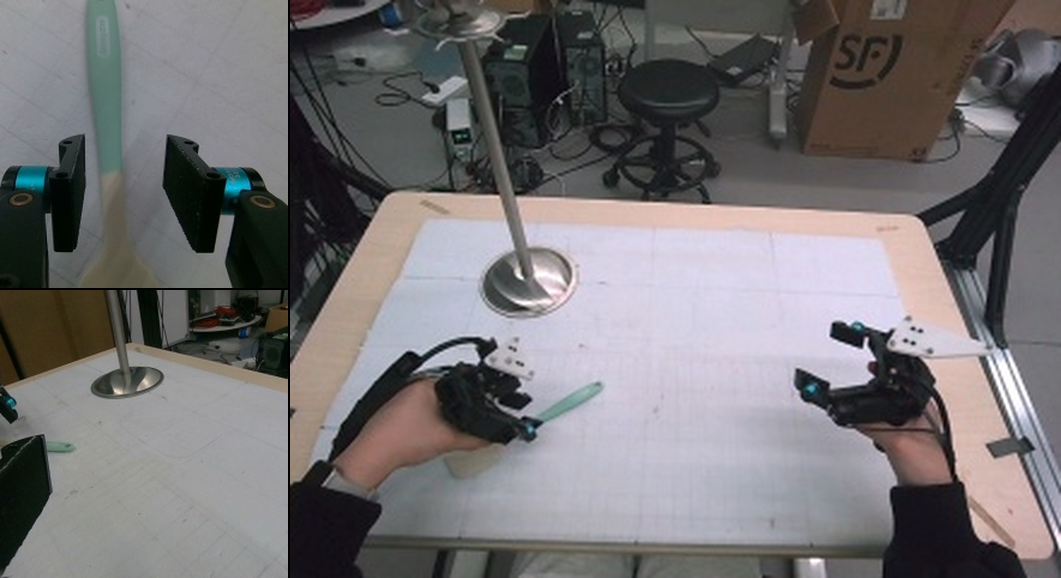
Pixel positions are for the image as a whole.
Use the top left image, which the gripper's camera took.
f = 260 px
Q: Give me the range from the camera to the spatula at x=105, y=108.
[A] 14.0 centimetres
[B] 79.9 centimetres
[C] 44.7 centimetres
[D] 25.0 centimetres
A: A
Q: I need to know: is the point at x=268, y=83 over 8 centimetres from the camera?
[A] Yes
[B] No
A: A
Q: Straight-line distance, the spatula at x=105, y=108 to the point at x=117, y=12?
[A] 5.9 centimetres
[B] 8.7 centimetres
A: A
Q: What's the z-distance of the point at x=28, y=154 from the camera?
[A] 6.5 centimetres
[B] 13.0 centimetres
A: B
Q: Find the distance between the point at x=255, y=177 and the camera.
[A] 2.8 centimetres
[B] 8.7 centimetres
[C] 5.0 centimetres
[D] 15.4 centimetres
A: B
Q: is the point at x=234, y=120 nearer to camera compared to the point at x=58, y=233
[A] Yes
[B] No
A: B
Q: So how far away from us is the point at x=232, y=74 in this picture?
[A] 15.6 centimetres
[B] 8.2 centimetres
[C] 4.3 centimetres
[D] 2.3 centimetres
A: A
